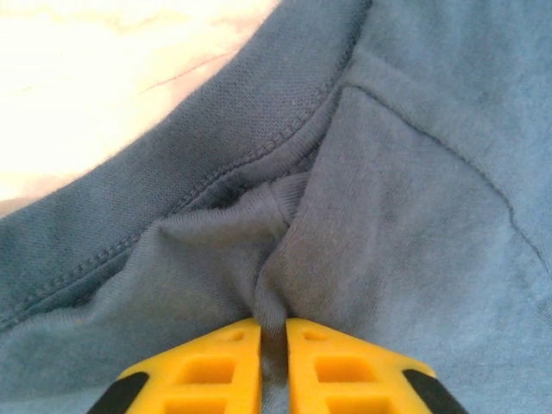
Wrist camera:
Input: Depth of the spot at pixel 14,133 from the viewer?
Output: The spot at pixel 14,133 lies at roughly 7.4 centimeters from the camera.
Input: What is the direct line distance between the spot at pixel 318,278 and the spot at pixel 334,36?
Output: The 3D distance between the spot at pixel 318,278 and the spot at pixel 334,36 comes to 5.7 centimeters.
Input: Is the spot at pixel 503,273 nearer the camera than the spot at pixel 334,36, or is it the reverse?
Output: For the spot at pixel 503,273 versus the spot at pixel 334,36, closer to the camera is the spot at pixel 334,36.
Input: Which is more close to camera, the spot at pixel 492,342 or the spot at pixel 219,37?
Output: Comparing the spot at pixel 492,342 with the spot at pixel 219,37, the nearer to the camera is the spot at pixel 219,37.
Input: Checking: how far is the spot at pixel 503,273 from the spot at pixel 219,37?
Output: From the spot at pixel 503,273 to the spot at pixel 219,37 it is 10.1 centimeters.
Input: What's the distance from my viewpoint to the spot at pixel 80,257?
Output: The range from the camera to the spot at pixel 80,257 is 7.8 centimeters.
